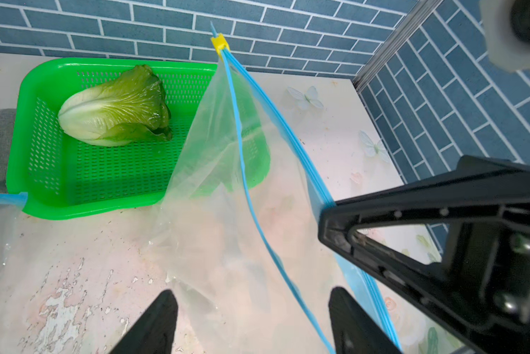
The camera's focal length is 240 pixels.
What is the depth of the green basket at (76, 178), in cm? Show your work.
Actual size: about 25.3 cm
Edges: (107, 210), (114, 59)
Apparent size = sqrt((114 - 107)^2 + (210 - 59)^2) = 151 px
Depth = focal length * actual size / apparent size = 240 * 25.3 / 151 = 40.2 cm
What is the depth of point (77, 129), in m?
0.393
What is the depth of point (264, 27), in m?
0.584
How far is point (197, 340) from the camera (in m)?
0.368
